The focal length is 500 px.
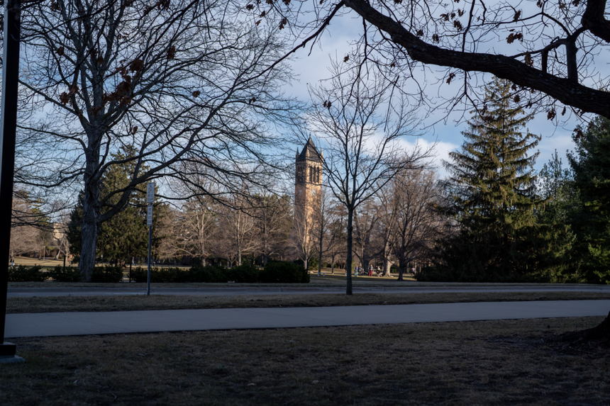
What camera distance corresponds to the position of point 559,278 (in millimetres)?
36406

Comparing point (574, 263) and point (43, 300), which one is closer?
point (43, 300)

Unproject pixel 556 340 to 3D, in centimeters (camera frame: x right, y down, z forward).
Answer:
(321, 176, 634)

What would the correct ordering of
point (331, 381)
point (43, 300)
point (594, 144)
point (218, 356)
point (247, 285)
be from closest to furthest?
point (331, 381) < point (218, 356) < point (43, 300) < point (247, 285) < point (594, 144)

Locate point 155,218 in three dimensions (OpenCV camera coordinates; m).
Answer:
(-14.24, 1.49, 47.44)

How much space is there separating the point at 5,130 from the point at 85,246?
55.9 feet

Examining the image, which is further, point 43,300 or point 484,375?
point 43,300

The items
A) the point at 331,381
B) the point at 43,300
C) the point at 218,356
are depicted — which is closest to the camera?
the point at 331,381

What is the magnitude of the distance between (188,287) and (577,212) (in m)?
31.2

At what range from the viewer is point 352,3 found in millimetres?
6457

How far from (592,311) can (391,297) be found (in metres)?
4.92

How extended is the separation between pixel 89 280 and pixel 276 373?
17.5 m

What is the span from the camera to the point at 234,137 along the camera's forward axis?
1878 cm

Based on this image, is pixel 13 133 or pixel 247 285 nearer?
pixel 13 133

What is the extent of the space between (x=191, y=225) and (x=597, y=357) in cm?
4699

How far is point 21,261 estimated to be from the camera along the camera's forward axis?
79000mm

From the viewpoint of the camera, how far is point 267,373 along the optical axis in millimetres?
4660

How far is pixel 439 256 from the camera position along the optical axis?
1547 inches

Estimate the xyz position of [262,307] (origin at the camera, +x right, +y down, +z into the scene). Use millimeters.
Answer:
(-930, 2297, 10953)

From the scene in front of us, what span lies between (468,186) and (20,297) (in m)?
34.9

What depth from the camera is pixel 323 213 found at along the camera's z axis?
2003 inches

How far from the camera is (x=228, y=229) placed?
5306cm

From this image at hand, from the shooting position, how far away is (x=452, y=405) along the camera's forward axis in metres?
3.72
